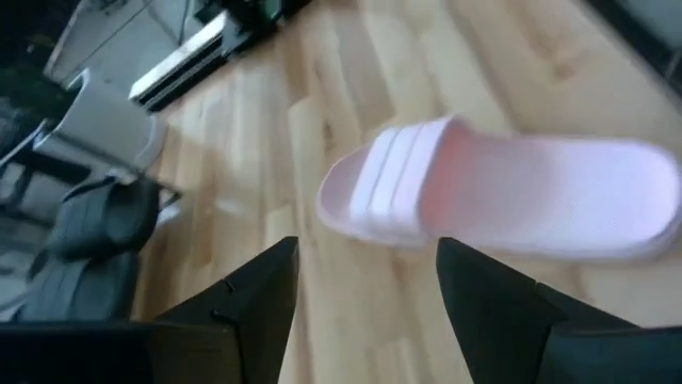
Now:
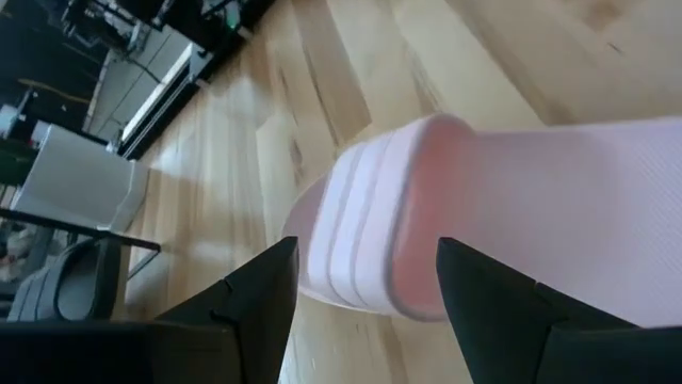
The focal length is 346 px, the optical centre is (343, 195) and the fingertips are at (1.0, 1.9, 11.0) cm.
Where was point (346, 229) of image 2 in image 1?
[382, 191]
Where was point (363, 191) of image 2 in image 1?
[399, 167]
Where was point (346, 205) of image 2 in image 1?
[382, 174]
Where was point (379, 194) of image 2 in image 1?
[410, 170]
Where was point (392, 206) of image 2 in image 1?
[421, 179]
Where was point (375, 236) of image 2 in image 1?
[407, 197]
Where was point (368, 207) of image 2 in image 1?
[400, 177]
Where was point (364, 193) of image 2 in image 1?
[400, 168]
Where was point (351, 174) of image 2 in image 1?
[387, 153]
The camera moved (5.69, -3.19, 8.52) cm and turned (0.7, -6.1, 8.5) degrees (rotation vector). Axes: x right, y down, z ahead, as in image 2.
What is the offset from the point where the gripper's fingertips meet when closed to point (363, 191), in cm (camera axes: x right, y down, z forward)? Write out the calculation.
In image 1: (399, 167)
Lens distortion: small
With the camera's turn undone = (399, 167) rotated by (-0.7, 6.1, -8.5) degrees = (433, 160)
Shift in x = 433 - 363 = 70 px
Pixels from centre = 433 - 343 = 90 px
Depth = (focal length * move right - pixels from centre * move ahead) / shift = (346 * 5.69 - 90 * 8.52) / 70 = (1968.74 - 766.8) / 70 = 1201.94 / 70 = 17.2 cm
Right of the camera = (x - centre x) * depth / focal length = (363 - 343) * 17.2 / 346 = 1.0 cm
Down from the camera = (y - centre y) * depth / focal length = (191 - 195) * 17.2 / 346 = -0.2 cm
Offset = (right, down, depth) - fingertips = (1.0, -0.2, 17.2) - (1.0, 1.9, 11.0) = (0.0, -2.1, 6.2) cm
Would closing now pinch that exact spot? no
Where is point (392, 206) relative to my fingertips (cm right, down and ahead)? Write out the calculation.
In image 1: (421, 179)
Lens distortion: small
With the camera's turn undone = (421, 179) rotated by (-0.7, 6.1, -8.5) degrees = (458, 168)
Shift in x = 458 - 392 = 66 px
Pixels from centre = 458 - 343 = 115 px
Depth = (focal length * move right - pixels from centre * move ahead) / shift = (346 * 5.69 - 115 * 8.52) / 66 = (1968.74 - 979.8) / 66 = 988.94 / 66 = 15.0 cm
Right of the camera = (x - centre x) * depth / focal length = (392 - 343) * 15.0 / 346 = 2.1 cm
Down from the camera = (y - centre y) * depth / focal length = (206 - 195) * 15.0 / 346 = 0.5 cm
Offset = (right, down, depth) - fingertips = (2.1, 0.5, 15.0) - (1.0, 1.9, 11.0) = (1.1, -1.4, 4.0) cm
Would closing now pinch that exact spot? no
